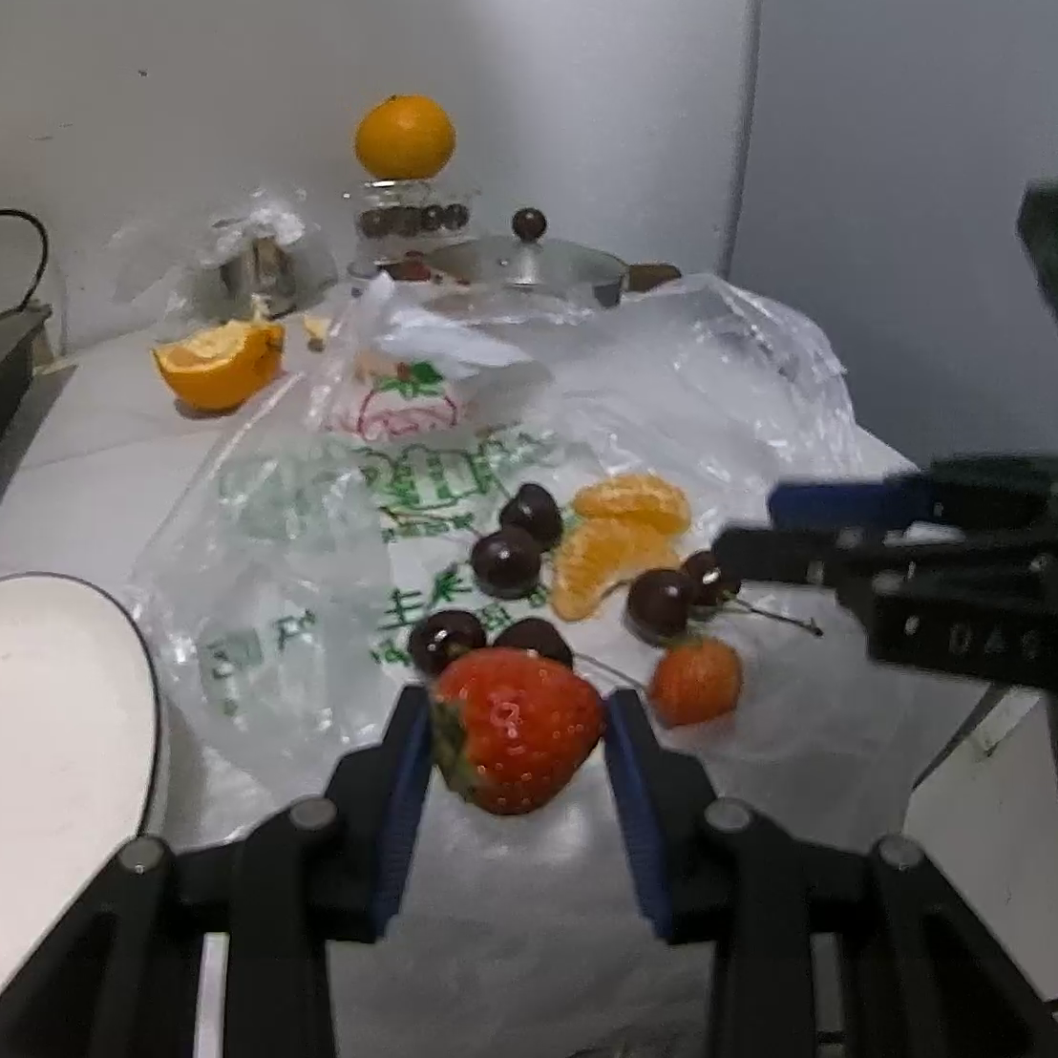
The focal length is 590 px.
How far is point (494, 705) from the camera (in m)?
0.102
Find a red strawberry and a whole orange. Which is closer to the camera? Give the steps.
Red strawberry: pixel (517, 725), depth ≈ 10.0 cm
Whole orange: pixel (405, 138), depth ≈ 41.8 cm
Depths: 10.0 < 41.8
Closer to the camera: red strawberry
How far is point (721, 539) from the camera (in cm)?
17.1
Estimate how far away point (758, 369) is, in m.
0.265
